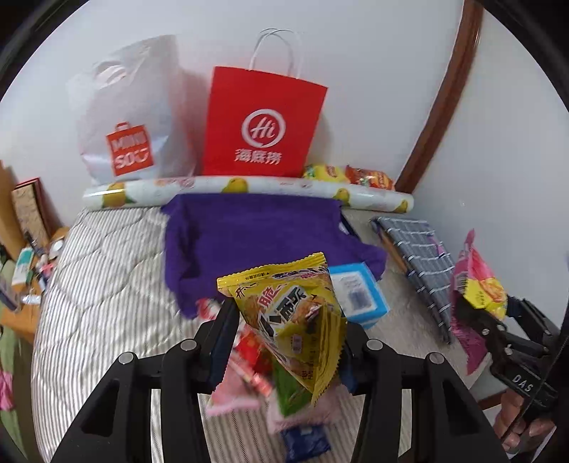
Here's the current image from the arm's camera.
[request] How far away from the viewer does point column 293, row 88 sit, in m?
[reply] 0.335
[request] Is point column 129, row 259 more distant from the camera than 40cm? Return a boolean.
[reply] False
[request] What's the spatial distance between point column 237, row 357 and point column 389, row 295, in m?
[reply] 0.294
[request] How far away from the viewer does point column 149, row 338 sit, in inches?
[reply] 8.7
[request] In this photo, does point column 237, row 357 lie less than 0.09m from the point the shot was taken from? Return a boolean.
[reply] False
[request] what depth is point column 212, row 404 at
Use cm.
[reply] 16.1
